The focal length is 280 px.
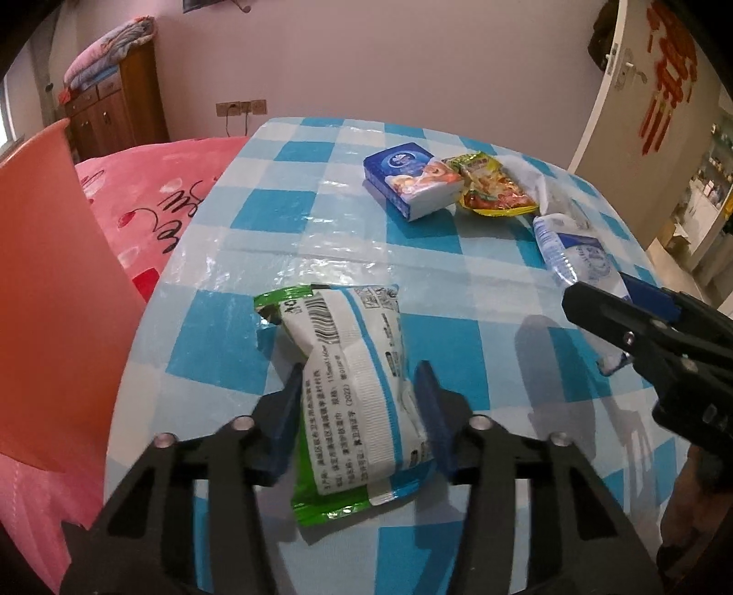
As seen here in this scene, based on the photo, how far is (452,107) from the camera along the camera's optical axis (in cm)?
107.7

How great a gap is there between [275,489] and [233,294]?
0.351 feet

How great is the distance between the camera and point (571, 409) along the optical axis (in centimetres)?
12.6

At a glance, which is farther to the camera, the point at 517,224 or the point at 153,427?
the point at 517,224

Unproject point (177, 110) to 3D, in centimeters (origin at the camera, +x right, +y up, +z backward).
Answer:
(-119.0, 120.8, -120.4)

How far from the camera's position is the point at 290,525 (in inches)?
3.38

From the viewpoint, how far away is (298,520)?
0.259 feet

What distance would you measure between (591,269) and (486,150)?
12.54 inches

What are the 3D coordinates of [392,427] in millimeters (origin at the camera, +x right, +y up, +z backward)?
(11, -46, -93)

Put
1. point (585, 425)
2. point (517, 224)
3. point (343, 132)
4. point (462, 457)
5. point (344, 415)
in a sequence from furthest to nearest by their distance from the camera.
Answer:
point (343, 132) → point (517, 224) → point (585, 425) → point (344, 415) → point (462, 457)

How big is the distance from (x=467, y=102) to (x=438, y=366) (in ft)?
4.61

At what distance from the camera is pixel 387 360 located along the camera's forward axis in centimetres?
10.6

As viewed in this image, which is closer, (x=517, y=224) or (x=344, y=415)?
(x=344, y=415)

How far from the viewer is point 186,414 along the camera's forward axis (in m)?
0.11

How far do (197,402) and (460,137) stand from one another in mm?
443

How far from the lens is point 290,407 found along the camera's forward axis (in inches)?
3.39

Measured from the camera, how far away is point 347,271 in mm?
170
